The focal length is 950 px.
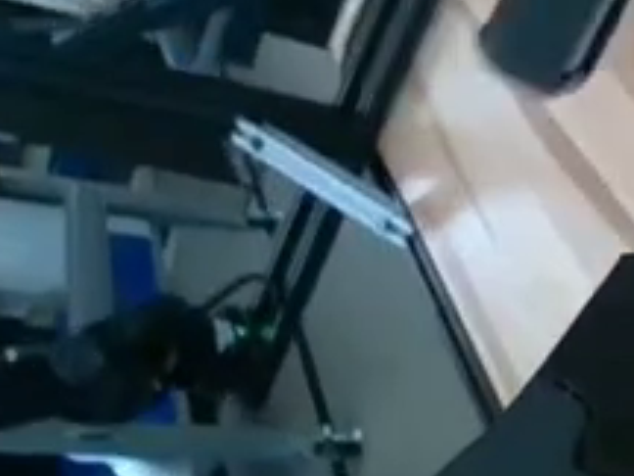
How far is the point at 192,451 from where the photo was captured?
2.82 meters

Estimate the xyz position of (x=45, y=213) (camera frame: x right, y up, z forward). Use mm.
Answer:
(-889, 99, 3587)

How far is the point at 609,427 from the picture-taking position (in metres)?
0.07

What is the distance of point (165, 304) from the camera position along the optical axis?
87.9 centimetres

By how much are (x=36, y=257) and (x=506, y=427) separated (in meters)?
3.45

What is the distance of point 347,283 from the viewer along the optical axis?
77.4 cm

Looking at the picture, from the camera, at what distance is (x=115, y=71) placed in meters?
0.69

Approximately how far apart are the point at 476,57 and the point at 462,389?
218 millimetres

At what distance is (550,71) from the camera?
0.20 m

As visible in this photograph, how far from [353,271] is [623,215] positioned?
13.08 inches

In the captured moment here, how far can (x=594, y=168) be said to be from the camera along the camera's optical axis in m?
0.49

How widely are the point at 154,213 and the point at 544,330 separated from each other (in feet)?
10.88

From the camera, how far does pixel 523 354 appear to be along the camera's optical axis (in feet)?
1.72

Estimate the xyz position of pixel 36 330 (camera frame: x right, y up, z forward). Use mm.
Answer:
(-836, -275, 3323)

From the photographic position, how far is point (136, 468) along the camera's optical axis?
9.081ft

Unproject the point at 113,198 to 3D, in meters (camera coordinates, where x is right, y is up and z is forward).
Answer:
(-0.704, 0.155, 3.737)
